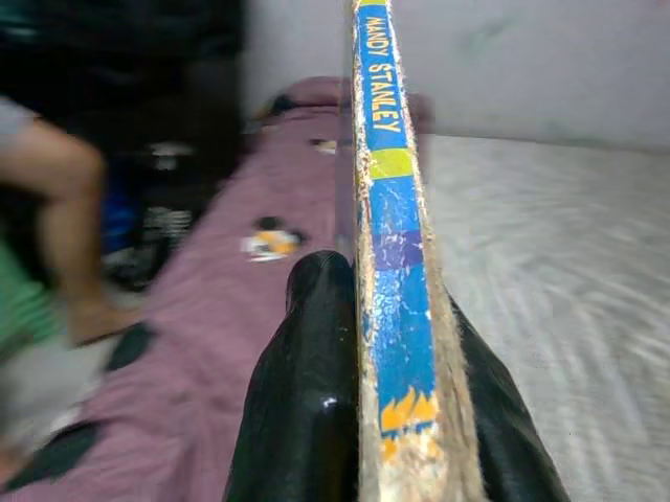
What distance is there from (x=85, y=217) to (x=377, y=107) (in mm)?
994

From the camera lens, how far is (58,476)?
39.5 cm

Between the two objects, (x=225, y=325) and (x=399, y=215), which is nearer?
(x=399, y=215)

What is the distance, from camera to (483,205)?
0.918m

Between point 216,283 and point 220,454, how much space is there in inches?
12.06

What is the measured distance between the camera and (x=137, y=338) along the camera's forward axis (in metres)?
0.548

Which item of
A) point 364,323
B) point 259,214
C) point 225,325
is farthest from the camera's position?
point 259,214

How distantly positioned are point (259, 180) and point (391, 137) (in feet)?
2.855

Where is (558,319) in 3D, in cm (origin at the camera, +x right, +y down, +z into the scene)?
(33.0, 10.2, 63.2)

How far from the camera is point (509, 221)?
0.871 m

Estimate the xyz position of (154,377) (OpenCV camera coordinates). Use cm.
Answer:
(-21.3, 14.7, 49.3)

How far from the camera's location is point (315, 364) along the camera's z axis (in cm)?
6.4

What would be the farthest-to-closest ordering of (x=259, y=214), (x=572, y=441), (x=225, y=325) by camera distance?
(x=259, y=214) → (x=225, y=325) → (x=572, y=441)

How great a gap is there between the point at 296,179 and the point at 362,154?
0.872 metres

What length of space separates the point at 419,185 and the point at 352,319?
0.086ft

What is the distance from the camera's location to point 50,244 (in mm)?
917

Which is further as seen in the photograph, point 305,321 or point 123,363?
point 123,363

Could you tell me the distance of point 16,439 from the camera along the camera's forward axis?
2.753 ft

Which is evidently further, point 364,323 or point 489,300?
point 489,300

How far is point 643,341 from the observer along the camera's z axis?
0.600 meters

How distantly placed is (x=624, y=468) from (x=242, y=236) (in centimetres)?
62.5

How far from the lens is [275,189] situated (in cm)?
89.6

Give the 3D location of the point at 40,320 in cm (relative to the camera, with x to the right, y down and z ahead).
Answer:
(-69.6, 16.3, 99.4)
